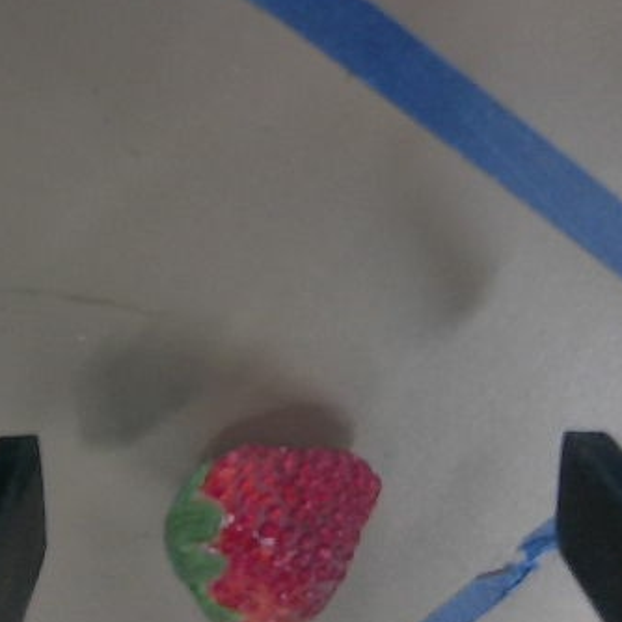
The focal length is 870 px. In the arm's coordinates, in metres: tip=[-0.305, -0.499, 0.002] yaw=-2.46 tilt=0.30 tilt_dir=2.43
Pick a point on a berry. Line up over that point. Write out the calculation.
Berry: at (272, 539)
Spot straight below the gripper: (297, 456)
Gap right in the picture ≈ -0.006 m
Gap up in the picture ≈ -0.001 m
Picture right, in the arm's axes = (cos(yaw), sin(yaw)) = (cos(-2.46), sin(-2.46)) = (-0.777, -0.630)
Picture up, in the arm's axes = (-sin(yaw), cos(yaw)) = (0.630, -0.777)
Move = gap right × picture right + gap up × picture up = -0.006 × (-0.777, -0.630) + (-0.001) × (0.630, -0.777) = (0.004, 0.005) m
Goal = tip + move = (-0.305, -0.499) + (0.004, 0.005) = (-0.301, -0.494) m
Length of the move = √(0.004² + 0.005²) = 0.006 m
Lined up before moving (within 0.02 m)? 0.006 < 0.02, so yes
